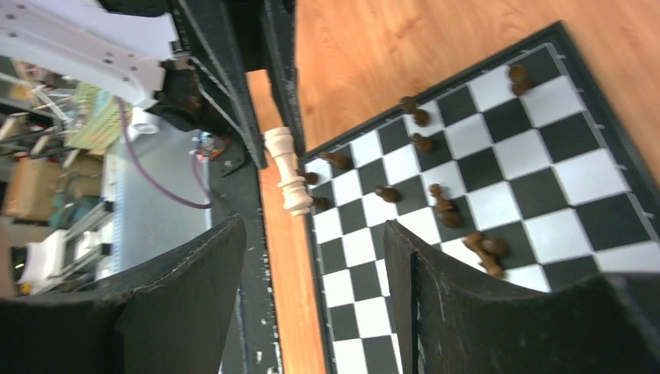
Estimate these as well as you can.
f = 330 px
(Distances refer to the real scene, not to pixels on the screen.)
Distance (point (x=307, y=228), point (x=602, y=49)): 336 mm
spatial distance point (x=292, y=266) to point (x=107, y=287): 378 mm
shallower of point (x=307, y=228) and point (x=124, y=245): Point (x=307, y=228)
